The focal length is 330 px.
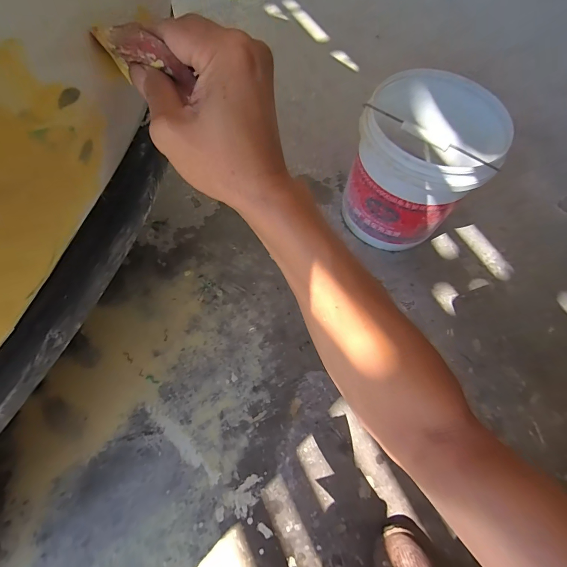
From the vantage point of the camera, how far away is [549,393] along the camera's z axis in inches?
25.53

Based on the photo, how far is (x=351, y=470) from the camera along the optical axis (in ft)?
1.816

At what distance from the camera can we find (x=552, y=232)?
83.1 cm

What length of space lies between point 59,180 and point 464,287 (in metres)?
0.751

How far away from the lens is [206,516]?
507 millimetres

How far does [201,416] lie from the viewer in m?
0.569

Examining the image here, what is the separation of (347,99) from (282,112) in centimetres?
25.7

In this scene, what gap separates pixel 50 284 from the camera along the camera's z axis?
25.3 cm

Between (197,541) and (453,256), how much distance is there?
734 millimetres

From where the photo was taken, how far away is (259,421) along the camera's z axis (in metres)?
0.574

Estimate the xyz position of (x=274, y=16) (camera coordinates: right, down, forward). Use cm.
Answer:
(-3.2, -92.5, 113.9)

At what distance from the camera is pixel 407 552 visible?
474mm

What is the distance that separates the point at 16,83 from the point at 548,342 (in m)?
0.893

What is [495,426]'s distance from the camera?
0.602m

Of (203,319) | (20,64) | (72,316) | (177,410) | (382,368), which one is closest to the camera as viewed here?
(20,64)

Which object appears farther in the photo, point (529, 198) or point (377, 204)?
point (529, 198)

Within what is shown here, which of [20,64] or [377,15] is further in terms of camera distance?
[377,15]

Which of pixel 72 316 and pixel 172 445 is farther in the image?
pixel 172 445

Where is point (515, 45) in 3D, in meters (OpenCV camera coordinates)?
(0.874, -0.900, 1.255)

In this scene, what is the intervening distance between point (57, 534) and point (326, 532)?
0.397 metres

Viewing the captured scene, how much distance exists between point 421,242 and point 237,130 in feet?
2.075

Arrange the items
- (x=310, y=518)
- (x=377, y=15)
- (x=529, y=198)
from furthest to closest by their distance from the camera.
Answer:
(x=377, y=15), (x=529, y=198), (x=310, y=518)

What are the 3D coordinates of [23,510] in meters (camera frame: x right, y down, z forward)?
(-0.386, 0.336, 0.486)
